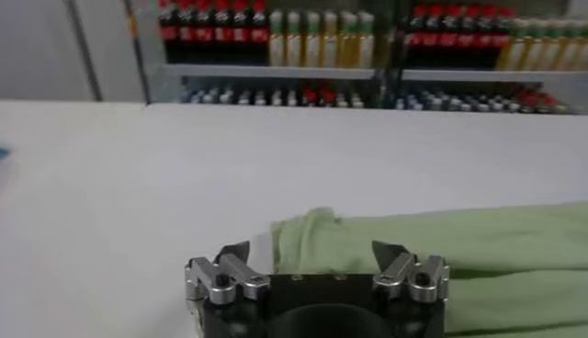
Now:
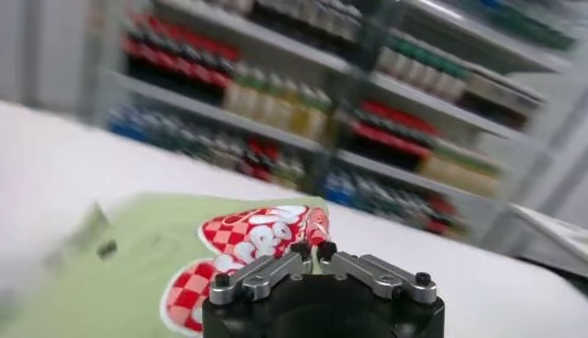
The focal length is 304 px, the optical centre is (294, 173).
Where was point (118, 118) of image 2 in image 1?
hidden
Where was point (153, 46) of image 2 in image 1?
[188, 24]
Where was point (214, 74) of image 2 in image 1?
[251, 33]
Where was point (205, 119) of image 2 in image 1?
[255, 84]
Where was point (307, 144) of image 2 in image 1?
[363, 74]
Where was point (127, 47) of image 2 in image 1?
[164, 34]
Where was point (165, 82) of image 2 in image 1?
[209, 57]
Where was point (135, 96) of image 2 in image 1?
[186, 80]
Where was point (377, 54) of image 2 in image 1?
out of view
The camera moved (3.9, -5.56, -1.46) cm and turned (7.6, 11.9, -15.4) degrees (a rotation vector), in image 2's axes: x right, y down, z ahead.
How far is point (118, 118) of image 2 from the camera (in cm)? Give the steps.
In image 1: hidden, so can't triangulate
Depth by eye ≈ 125.6 cm
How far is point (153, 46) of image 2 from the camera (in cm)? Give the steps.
In image 1: (188, 24)
Lens distortion: small
Corrected for the turn = (188, 24) rotated by (-7.6, -11.9, 15.4) degrees = (162, 30)
Parallax in y = 30 - 46 = -16 px
Pixels from centre = 30 - 173 = -143 px
Depth = (focal length * move down - pixels from centre * move ahead) / parallax = (304 * (-5.56) - (-143) * (-1.46)) / (-16) = (-1690.24 - 208.78) / (-16) = -1899.02 / (-16) = 118.7 cm
